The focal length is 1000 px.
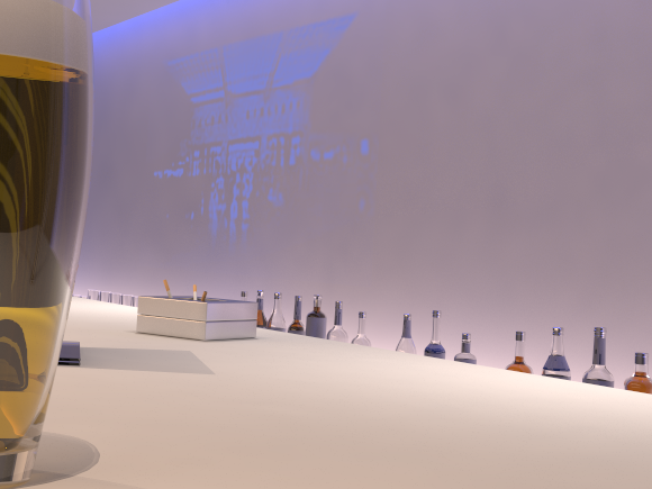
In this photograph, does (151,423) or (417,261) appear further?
(417,261)

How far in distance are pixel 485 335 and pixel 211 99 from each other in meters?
2.09

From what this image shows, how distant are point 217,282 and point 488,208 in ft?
5.65

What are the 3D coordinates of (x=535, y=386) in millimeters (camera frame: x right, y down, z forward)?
(213, 144, 1046)

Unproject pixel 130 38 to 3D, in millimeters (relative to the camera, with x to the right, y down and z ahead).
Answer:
(-1112, -1175, 5586)

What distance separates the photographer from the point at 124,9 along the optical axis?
16.6 ft

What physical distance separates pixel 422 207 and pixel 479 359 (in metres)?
0.59

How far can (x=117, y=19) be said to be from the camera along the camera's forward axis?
5.30m

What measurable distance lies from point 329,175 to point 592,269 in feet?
4.36

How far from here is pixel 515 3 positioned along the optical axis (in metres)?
3.29

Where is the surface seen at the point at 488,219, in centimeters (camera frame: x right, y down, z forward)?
(53, -8, 334)

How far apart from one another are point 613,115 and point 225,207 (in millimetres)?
2148

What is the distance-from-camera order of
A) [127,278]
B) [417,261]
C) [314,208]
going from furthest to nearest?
[127,278] → [314,208] → [417,261]

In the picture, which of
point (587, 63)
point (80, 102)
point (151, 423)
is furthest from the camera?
point (587, 63)

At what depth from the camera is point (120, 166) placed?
559 cm

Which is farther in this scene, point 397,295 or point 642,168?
point 397,295

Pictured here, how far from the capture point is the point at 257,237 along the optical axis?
443cm

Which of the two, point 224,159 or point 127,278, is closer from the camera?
point 224,159

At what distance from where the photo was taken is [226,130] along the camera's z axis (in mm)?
4696

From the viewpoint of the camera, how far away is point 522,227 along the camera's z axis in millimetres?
3226

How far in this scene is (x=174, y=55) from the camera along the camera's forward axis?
5.15m

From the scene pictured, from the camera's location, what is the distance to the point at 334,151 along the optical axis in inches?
158

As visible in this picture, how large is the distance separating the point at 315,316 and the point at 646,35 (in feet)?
4.78
